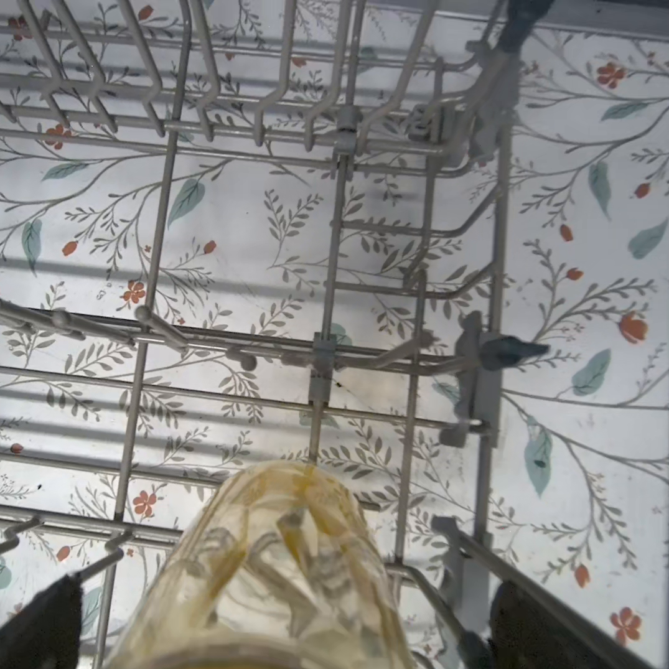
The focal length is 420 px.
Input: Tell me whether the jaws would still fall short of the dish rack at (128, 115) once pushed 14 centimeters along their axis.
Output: Yes.
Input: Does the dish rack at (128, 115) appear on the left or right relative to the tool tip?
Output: left
